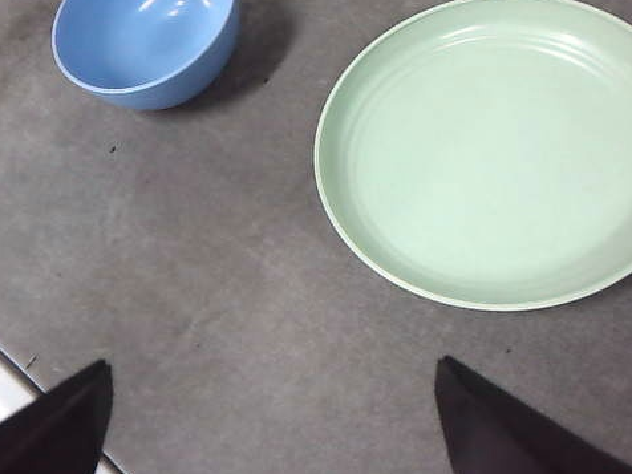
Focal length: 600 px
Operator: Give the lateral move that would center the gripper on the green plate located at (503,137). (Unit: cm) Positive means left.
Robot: -13.6
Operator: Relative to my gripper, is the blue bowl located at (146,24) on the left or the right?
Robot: left
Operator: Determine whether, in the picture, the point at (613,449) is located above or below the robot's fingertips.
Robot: below
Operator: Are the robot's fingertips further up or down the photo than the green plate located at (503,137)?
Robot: down
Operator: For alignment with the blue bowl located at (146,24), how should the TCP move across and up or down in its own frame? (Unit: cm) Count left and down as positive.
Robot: (9.9, -5.5)
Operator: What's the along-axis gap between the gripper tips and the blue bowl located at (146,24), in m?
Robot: 0.391
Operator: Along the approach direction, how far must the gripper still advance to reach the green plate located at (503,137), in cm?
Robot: 24.8
